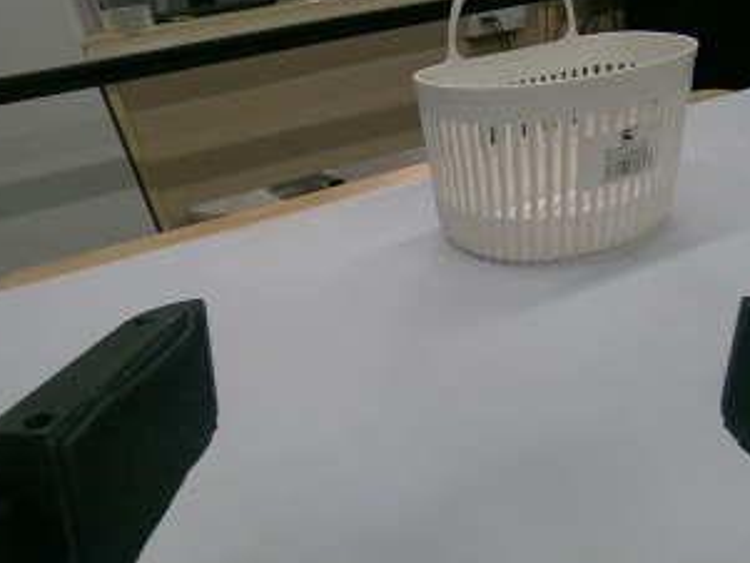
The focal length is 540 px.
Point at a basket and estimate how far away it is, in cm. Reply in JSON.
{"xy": [554, 118], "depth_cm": 25.9}
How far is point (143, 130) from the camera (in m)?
1.278
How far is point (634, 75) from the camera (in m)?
0.256
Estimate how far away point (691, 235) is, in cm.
31.7
